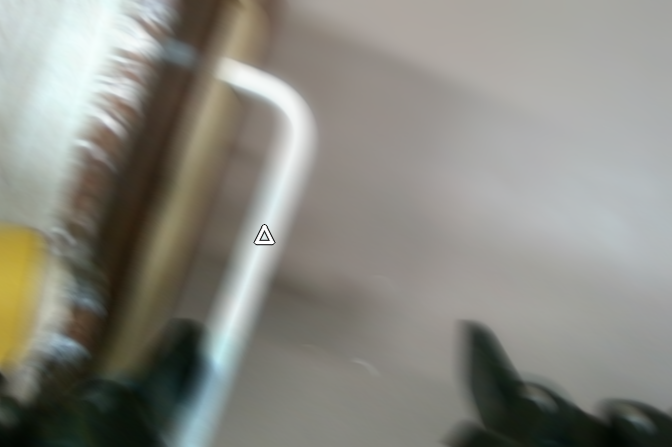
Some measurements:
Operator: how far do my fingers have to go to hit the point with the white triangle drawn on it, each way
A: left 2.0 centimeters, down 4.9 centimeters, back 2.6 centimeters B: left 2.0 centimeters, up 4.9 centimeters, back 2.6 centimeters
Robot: B: left 2.0 centimeters, up 4.9 centimeters, back 2.6 centimeters
